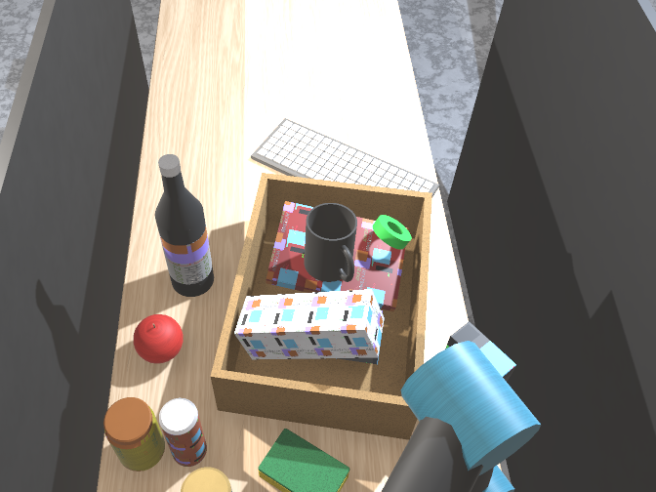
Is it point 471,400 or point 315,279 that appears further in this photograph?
point 315,279

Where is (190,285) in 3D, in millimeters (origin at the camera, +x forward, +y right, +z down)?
(1161, -235, 68)

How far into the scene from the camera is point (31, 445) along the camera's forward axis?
0.997 meters

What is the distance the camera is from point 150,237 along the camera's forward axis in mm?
1263

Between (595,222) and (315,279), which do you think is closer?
(315,279)

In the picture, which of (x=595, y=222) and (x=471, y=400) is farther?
(x=595, y=222)

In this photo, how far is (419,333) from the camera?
40.55 inches

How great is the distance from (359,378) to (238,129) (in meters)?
0.618

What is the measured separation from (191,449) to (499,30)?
1.503 m

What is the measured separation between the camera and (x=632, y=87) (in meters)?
1.263

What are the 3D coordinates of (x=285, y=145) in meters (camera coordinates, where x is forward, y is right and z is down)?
(1.396, -0.087, -0.204)

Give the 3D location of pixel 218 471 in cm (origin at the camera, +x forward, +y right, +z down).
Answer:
(88.9, -14.4, 29.5)

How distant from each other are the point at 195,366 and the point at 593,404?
849 mm

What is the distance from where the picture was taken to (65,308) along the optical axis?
1180mm

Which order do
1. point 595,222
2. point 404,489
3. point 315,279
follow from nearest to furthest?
point 404,489 < point 315,279 < point 595,222

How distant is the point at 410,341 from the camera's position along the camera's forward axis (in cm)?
110.9

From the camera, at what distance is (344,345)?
0.980 metres

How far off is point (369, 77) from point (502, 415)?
111.6cm

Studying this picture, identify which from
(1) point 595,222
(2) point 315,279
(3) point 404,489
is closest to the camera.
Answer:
(3) point 404,489

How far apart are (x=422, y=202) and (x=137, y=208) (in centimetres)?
54.1

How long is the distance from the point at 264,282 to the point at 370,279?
0.192 meters

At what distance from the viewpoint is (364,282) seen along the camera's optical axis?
45.58 inches

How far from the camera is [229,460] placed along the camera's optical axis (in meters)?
1.022
